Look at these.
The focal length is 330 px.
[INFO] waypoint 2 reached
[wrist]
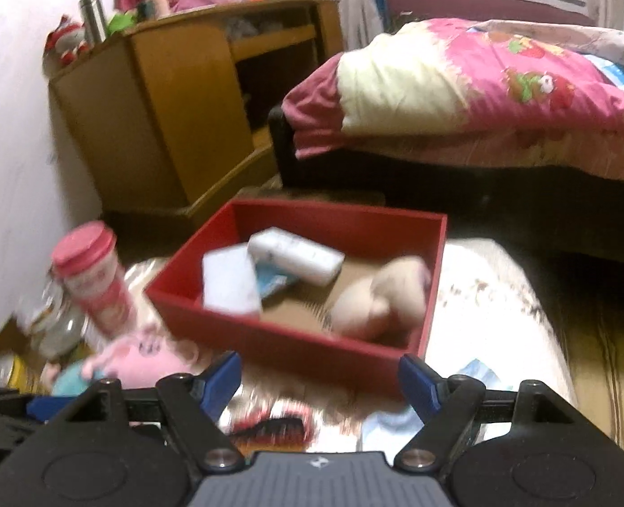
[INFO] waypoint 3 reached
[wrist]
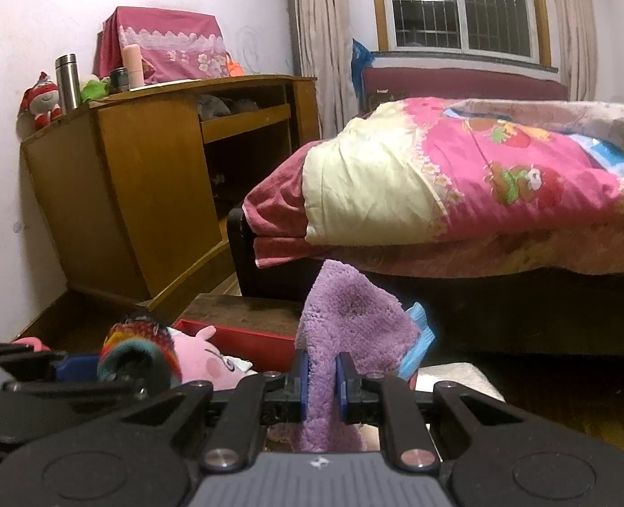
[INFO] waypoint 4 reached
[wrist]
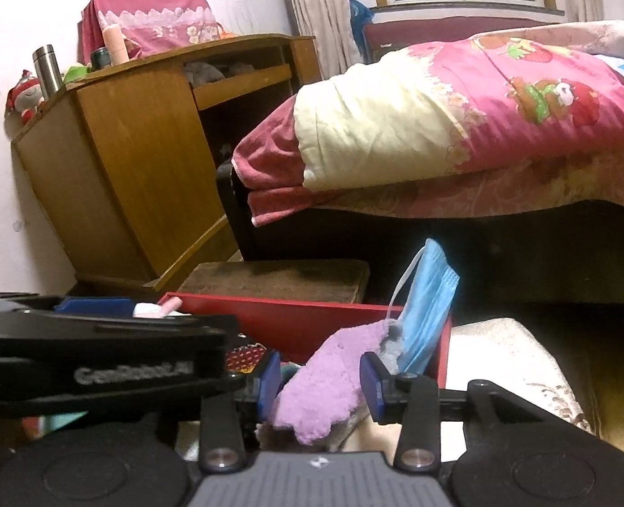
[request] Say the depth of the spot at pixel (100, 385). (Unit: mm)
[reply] Roughly 69 mm from the viewpoint.
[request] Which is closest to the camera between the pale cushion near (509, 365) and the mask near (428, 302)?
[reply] Closer: the mask
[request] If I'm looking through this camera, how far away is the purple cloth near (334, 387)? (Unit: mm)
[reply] The depth is 159 mm.
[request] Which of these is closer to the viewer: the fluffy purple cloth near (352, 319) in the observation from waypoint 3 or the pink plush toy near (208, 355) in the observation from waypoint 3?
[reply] I'd say the fluffy purple cloth.
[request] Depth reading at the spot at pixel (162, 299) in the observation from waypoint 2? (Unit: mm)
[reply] Roughly 308 mm.
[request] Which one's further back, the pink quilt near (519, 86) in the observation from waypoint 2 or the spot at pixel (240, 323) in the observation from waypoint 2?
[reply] It would be the pink quilt near (519, 86) in the observation from waypoint 2.
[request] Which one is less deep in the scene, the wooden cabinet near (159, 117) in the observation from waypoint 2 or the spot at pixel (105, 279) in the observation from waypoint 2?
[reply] The spot at pixel (105, 279) in the observation from waypoint 2, by the look of it.
